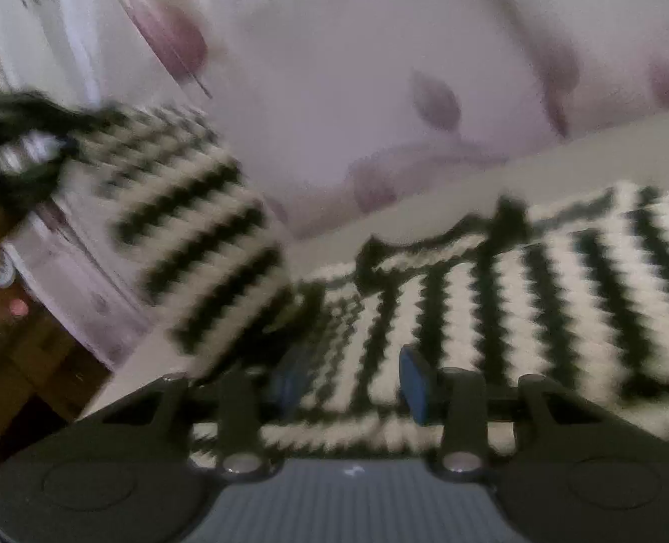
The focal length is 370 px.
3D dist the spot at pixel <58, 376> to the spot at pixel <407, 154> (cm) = 114
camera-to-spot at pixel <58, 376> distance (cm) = 91
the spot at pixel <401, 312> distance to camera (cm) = 30
